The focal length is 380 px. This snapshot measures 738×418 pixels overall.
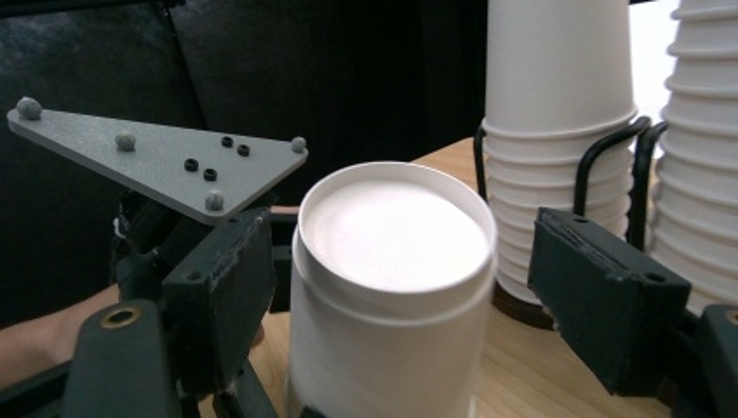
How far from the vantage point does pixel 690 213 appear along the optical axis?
0.166 metres

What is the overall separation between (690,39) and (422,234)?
0.449 ft

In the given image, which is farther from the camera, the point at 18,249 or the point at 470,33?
the point at 470,33

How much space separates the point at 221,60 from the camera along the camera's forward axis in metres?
1.081

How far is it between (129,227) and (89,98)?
1032mm

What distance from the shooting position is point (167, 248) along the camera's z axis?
0.131 metres

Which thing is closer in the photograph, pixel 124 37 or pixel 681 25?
pixel 681 25

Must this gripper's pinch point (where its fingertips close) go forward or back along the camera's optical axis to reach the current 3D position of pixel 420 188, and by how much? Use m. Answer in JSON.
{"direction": "forward", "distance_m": 0.034}

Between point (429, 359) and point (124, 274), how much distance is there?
0.120 metres

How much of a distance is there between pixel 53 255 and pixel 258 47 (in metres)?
0.773

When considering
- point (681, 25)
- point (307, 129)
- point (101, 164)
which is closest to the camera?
point (101, 164)

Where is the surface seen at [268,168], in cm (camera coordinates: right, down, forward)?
(-3.6, -1.5, 13.9)

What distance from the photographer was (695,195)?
0.160 metres

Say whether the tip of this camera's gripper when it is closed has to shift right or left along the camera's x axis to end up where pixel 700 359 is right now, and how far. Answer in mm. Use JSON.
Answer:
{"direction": "right", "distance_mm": 43}

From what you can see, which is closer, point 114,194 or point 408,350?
point 408,350

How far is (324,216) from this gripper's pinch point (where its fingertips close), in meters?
0.034

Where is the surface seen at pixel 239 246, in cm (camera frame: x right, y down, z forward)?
(-2.6, 0.8, 7.7)

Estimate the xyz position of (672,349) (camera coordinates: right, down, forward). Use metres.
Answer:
(0.052, 0.024, 0.065)

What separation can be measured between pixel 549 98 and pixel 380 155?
48.44 inches

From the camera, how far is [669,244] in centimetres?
17.9

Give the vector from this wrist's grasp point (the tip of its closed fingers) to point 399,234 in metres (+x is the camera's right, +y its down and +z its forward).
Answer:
(0.002, 0.002, 0.018)

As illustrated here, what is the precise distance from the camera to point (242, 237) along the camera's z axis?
0.263ft

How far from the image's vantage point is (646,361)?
67mm

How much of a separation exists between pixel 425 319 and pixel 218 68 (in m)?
1.152

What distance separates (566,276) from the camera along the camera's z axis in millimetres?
83

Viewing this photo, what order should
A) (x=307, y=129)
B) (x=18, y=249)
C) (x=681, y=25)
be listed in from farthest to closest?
(x=307, y=129) → (x=18, y=249) → (x=681, y=25)

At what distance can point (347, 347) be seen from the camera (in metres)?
0.122
